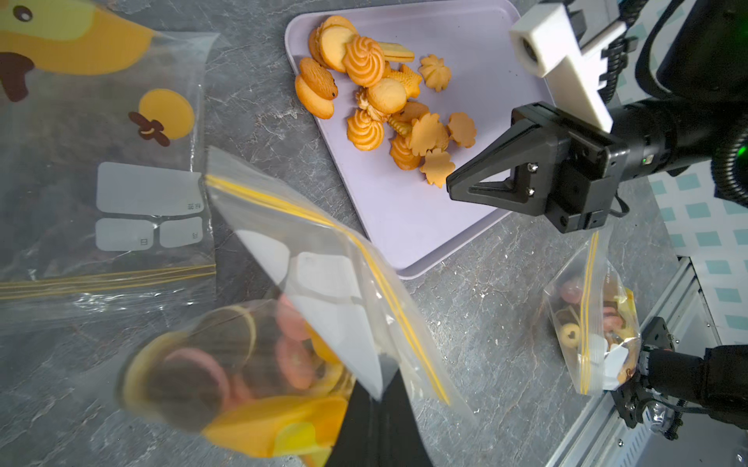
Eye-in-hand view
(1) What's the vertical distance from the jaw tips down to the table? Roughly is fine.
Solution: 6 inches
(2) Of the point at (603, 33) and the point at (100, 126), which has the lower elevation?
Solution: The point at (100, 126)
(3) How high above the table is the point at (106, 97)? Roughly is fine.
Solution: 2 inches
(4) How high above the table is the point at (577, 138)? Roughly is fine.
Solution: 6 inches
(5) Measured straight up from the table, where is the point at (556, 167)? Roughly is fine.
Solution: 5 inches
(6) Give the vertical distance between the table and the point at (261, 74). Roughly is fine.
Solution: 0 inches
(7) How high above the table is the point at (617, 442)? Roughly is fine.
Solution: 0 inches
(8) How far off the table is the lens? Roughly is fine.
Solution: 10 inches
